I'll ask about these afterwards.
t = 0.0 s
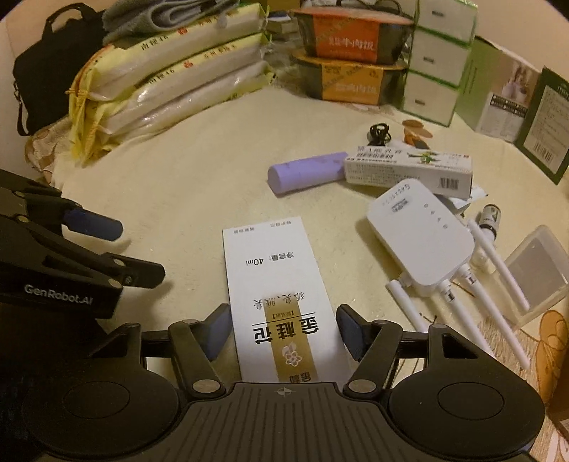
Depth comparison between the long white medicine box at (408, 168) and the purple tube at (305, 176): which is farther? The purple tube.
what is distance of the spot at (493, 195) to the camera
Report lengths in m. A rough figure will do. 0.27m.
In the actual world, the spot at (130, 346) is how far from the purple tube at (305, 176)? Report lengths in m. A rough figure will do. 0.22m.
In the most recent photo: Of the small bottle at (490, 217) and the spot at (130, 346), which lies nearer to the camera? The spot at (130, 346).
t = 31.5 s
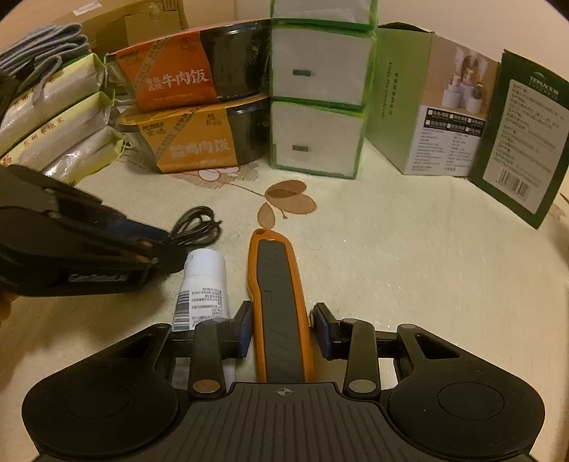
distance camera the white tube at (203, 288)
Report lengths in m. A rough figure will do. 0.15m.
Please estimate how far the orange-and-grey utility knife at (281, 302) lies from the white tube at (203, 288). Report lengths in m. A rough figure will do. 0.05m.
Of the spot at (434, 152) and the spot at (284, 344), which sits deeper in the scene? The spot at (434, 152).
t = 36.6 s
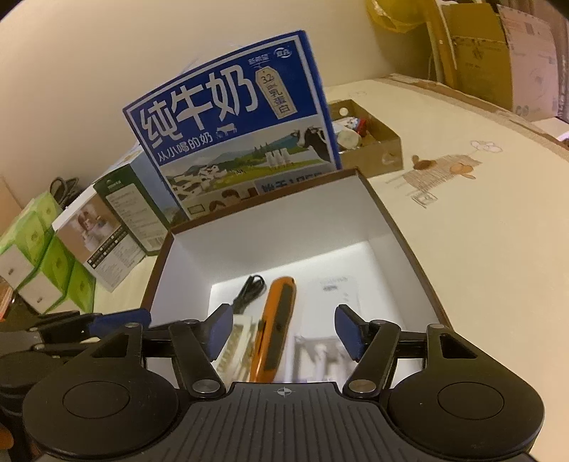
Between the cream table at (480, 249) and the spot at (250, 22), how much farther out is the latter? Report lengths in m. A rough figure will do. 0.47m.
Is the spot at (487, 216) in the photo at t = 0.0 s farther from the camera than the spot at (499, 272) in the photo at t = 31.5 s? Yes.
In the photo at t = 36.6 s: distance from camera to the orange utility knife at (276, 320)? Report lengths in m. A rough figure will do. 0.28m.
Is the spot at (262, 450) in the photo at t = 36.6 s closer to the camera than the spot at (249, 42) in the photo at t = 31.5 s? Yes.
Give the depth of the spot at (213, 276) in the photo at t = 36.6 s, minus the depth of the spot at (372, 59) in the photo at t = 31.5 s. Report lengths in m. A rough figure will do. 0.19m.
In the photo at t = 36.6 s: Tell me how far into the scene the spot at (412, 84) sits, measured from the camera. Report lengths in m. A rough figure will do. 0.79m.
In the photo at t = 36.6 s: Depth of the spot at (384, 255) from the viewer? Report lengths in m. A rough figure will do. 0.27m.
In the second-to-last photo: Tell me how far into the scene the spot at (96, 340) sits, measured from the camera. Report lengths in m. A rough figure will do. 0.14m.
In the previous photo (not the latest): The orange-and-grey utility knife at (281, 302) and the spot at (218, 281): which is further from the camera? The spot at (218, 281).
